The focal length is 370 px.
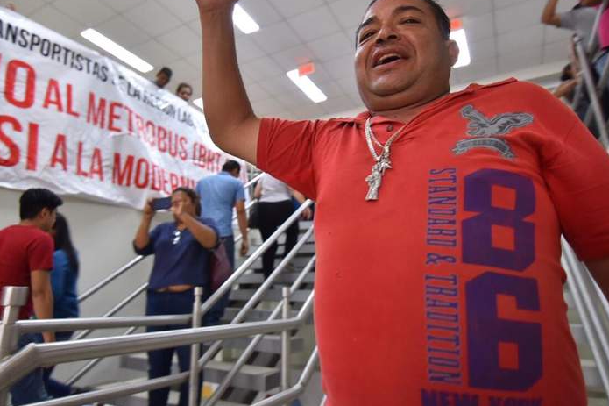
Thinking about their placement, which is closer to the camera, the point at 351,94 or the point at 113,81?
the point at 113,81

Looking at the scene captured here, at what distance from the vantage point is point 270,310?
3.00 m

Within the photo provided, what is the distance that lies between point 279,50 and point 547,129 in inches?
218

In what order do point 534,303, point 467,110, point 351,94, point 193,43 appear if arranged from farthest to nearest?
1. point 351,94
2. point 193,43
3. point 467,110
4. point 534,303

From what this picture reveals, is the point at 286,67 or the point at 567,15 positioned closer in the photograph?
the point at 567,15

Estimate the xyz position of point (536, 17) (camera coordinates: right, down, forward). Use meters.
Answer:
(3.13, -2.56, 5.24)

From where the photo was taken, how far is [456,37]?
5.46m

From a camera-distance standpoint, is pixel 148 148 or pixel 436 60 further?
pixel 148 148

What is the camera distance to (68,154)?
8.36ft

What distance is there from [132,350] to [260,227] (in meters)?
2.52

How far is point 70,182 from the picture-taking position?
2.56 meters

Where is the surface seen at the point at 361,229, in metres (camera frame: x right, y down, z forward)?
(0.09, 0.04, 0.63)

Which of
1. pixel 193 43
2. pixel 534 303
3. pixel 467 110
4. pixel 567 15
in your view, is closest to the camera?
pixel 534 303

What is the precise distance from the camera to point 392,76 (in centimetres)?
77

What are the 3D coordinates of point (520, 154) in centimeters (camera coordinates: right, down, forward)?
(33, -8, 60)

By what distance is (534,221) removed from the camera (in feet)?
1.89

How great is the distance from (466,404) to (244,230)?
293 cm

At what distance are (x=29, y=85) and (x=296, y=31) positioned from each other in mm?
3708

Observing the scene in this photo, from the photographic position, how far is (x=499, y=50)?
6.03 meters

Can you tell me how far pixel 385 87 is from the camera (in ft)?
2.54

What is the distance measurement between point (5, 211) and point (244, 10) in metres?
3.70

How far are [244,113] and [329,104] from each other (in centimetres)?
712

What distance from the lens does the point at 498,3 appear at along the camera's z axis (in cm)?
490
